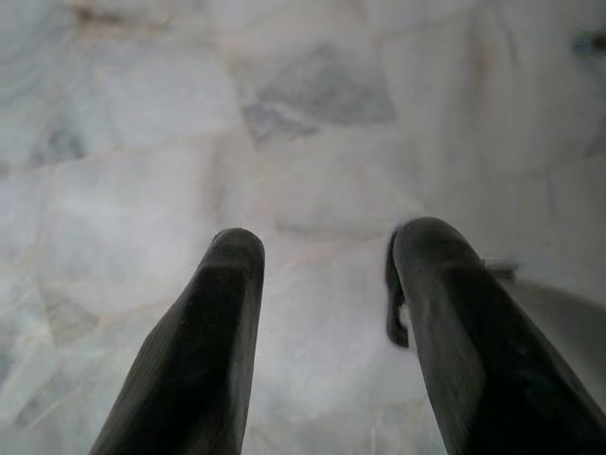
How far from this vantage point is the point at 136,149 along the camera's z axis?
0.667m

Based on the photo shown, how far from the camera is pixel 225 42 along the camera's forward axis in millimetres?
659

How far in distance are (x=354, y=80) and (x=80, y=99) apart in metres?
0.483

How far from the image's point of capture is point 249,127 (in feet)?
2.140

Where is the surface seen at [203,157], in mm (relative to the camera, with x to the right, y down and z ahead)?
(-178, -119, 658)

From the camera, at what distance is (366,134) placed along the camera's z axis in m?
0.635

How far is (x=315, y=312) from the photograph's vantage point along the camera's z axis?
0.638 m

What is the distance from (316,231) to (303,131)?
16.9cm

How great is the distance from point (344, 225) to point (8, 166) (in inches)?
23.93

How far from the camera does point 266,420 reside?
644 millimetres

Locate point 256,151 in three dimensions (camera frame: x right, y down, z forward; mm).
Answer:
(-86, -129, 650)

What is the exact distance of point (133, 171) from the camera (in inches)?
26.27

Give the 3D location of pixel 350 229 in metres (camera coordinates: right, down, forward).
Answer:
(0.072, 0.004, 0.634)

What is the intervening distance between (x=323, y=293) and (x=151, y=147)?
1.268 feet

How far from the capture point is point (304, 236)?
2.102 feet

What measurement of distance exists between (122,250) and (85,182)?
138 mm

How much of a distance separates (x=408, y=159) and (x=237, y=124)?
0.292 metres

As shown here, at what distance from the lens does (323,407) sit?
2.091ft
